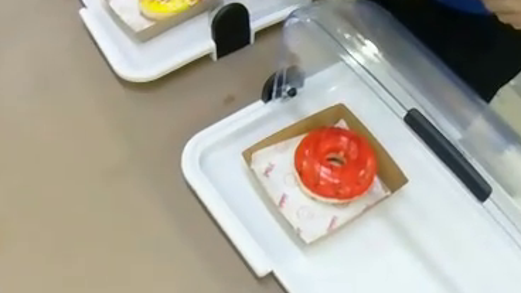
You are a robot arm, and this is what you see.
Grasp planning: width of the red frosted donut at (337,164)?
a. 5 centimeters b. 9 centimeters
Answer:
b
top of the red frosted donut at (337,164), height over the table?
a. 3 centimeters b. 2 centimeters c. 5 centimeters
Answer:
c
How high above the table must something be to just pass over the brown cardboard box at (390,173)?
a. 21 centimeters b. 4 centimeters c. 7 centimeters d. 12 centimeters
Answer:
b
